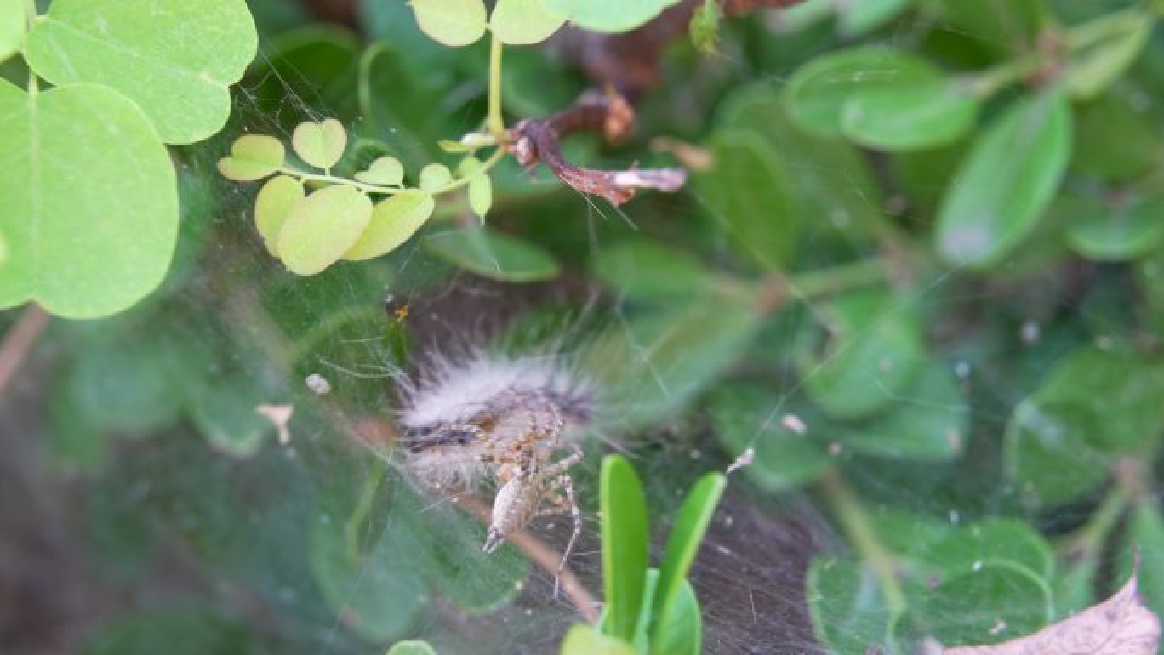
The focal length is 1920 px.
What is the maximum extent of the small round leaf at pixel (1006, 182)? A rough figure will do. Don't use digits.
two centimetres
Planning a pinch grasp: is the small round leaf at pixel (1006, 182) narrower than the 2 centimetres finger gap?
yes
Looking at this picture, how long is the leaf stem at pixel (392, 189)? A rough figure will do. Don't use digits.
two centimetres
